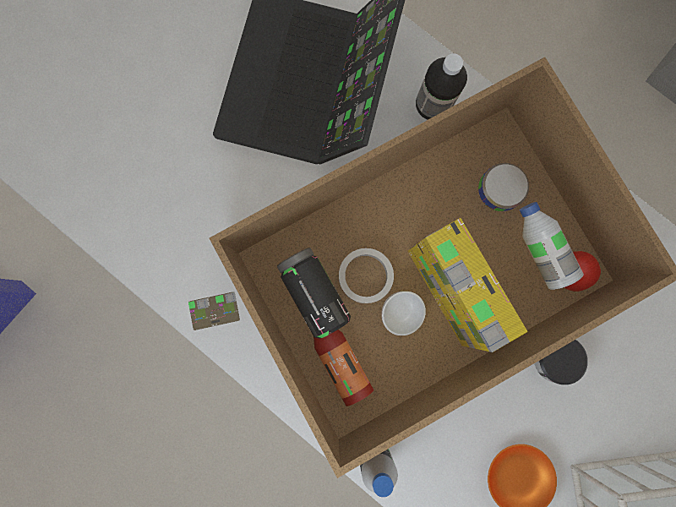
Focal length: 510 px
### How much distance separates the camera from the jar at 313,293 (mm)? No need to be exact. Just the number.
816

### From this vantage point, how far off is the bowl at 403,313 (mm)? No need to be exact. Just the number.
925

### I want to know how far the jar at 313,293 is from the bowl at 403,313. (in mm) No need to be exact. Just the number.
196

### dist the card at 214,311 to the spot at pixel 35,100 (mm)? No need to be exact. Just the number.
528

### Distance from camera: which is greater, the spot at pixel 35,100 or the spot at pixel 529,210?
spot at pixel 35,100

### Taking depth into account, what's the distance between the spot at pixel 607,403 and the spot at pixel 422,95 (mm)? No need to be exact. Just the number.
646

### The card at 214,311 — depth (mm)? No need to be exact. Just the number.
930

